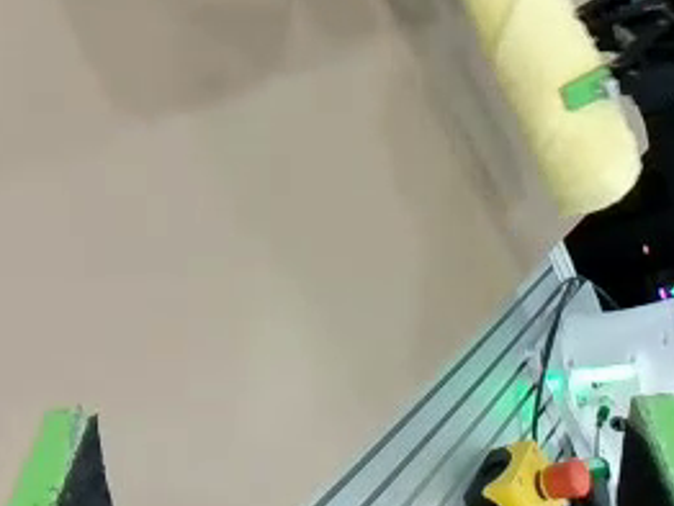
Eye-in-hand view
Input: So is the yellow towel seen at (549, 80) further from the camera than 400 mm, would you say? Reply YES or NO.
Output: YES.
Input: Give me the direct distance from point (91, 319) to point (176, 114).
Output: 13.2 cm.
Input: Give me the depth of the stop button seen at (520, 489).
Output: 84.7 cm.
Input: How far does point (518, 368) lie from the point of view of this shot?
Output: 102.7 cm.
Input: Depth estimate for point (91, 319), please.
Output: 40.5 cm.
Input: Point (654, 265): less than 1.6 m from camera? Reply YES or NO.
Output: NO.
